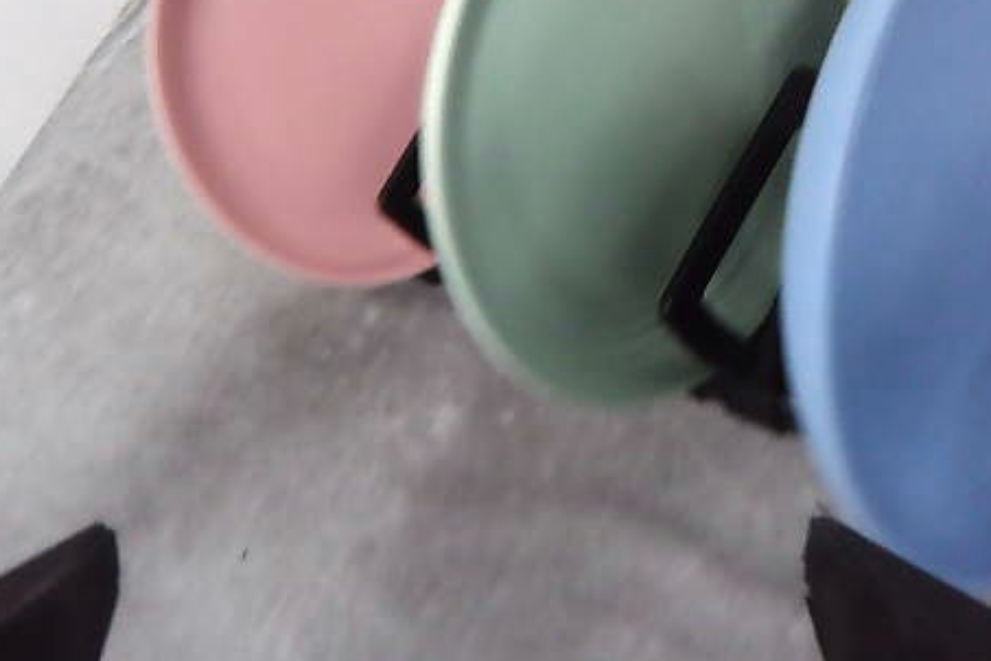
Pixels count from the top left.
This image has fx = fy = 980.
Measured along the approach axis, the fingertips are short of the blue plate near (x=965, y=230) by 0.157 m.
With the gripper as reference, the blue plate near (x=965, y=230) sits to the right.
